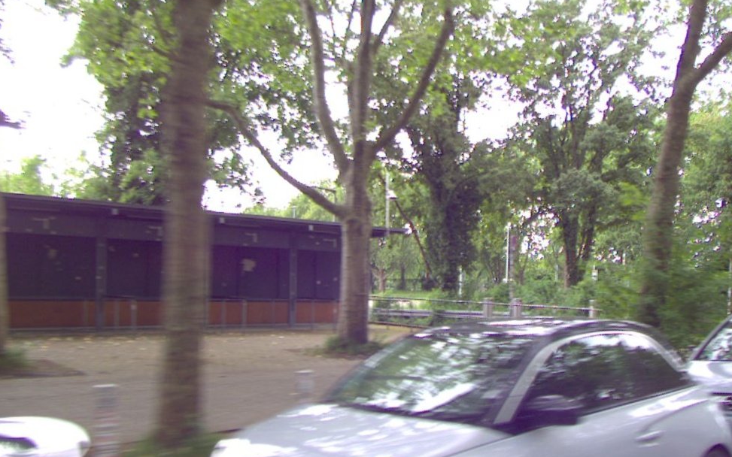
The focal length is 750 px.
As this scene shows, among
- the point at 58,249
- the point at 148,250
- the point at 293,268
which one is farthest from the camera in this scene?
the point at 293,268

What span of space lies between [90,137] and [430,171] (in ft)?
53.0

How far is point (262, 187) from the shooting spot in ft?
104

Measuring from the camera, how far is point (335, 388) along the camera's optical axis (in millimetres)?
4745

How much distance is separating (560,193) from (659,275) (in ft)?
83.8

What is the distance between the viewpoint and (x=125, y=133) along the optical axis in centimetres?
2923

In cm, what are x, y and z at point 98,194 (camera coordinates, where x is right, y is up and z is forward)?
(-1043, 126, 2945)

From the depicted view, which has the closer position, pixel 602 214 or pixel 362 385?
pixel 362 385

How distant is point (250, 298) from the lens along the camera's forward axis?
2393cm

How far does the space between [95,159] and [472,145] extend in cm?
1723

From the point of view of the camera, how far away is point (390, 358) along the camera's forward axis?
481 cm

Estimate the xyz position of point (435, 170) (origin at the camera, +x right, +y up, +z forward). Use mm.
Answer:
(3494, 2722, 37736)

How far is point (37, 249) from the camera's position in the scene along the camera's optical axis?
1997 cm

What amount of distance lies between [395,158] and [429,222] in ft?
13.7

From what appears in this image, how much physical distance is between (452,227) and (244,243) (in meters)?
18.0

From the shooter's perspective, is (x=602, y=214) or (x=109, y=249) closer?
(x=109, y=249)

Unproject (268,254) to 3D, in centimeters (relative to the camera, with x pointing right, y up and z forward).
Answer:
(-320, -83, 2449)

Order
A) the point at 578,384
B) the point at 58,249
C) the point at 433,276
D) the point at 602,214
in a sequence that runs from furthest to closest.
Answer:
the point at 433,276 > the point at 602,214 > the point at 58,249 > the point at 578,384

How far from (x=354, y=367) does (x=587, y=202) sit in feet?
115

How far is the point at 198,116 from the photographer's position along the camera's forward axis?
19.5 feet

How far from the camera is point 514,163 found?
34.4 meters

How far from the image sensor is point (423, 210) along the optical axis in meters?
41.5

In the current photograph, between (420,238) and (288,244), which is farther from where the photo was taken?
(420,238)
